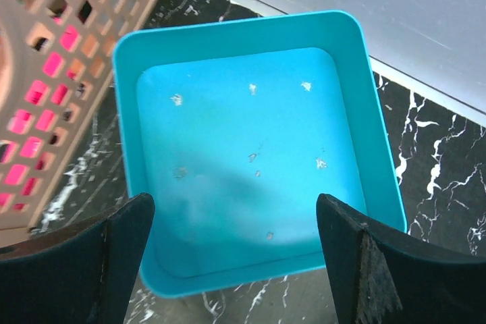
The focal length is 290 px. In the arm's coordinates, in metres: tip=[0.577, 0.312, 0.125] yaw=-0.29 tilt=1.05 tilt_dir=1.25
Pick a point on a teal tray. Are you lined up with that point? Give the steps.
Teal tray: at (252, 125)
Spot straight below the gripper: (230, 206)
Gap right in the image ~ 0.020 m
Gap up in the image ~ 0.071 m
Image right, in the arm's axes = (cos(yaw), sin(yaw)) = (cos(-0.29), sin(-0.29)) = (0.958, -0.286)
Image up, in the arm's axes = (-sin(yaw), cos(yaw)) = (0.286, 0.958)
Move = gap right * image right + gap up * image up = 0.020 * (0.958, -0.286) + 0.071 * (0.286, 0.958) = (0.039, 0.062) m
Goal = tip + move = (0.577, 0.312) + (0.039, 0.062) = (0.616, 0.374) m
Distance to move = sqrt(0.039**2 + 0.062**2) = 0.073 m
Lined up (within 0.02 m)? 0.073 >= 0.02, so no
